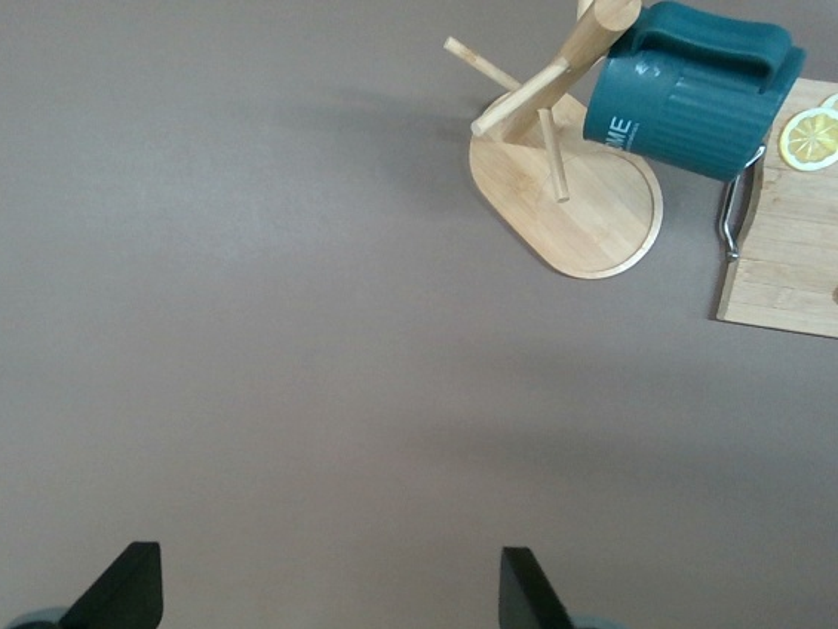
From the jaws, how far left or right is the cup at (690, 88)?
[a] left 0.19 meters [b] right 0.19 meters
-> [b] right 0.19 meters
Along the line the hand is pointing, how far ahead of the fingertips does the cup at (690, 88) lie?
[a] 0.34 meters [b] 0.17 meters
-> [b] 0.17 meters
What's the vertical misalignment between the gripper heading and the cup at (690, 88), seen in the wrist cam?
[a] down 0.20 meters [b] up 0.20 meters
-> [b] up 0.20 meters
